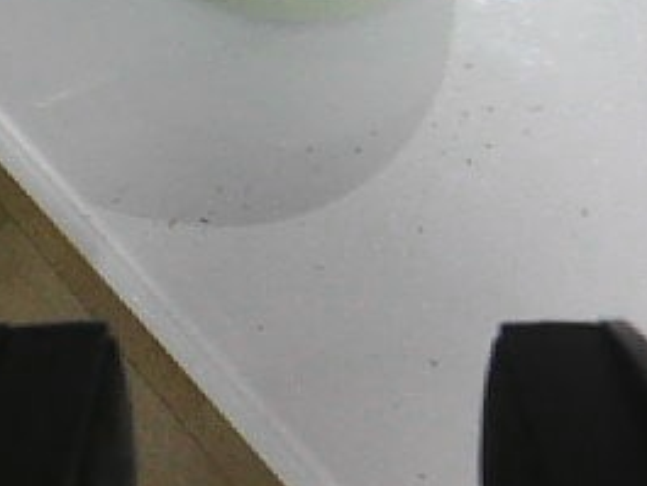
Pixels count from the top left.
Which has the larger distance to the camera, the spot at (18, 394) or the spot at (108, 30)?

The spot at (108, 30)

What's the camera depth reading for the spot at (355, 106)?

35.0 cm

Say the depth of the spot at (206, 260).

33.7 cm

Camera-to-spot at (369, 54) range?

35.5 cm

